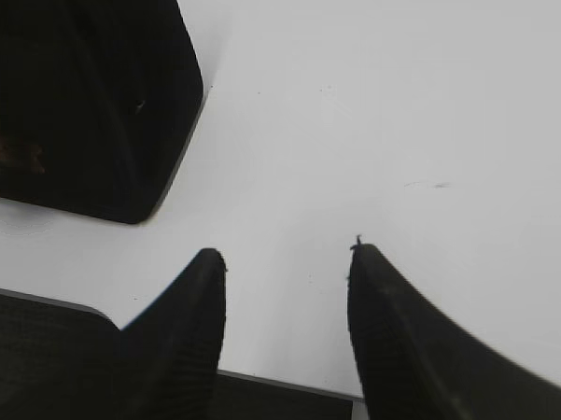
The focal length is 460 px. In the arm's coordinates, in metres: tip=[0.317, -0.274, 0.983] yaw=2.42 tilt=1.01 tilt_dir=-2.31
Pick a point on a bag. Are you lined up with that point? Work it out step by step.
Bag: pixel (87, 92)
Spot straight below the gripper: (272, 412)
Error right in the image: about -0.129 m
Error up in the image: about 0.182 m
Image right, in the arm's axes = (cos(yaw), sin(yaw)) = (cos(2.42), sin(2.42)) = (-0.751, 0.661)
Image up, in the arm's axes = (-sin(yaw), cos(yaw)) = (-0.661, -0.751)
Move = error right * image right + error up * image up = -0.129 * (-0.751, 0.661) + 0.182 * (-0.661, -0.751) = (-0.023, -0.222) m
Goal = tip + move = (0.317, -0.274) + (-0.023, -0.222) = (0.294, -0.496) m
Length of the move = sqrt((-0.023)^2 + (-0.222)^2) = 0.223 m
Lined up (within 0.02 m)? 0.223 >= 0.02, so no
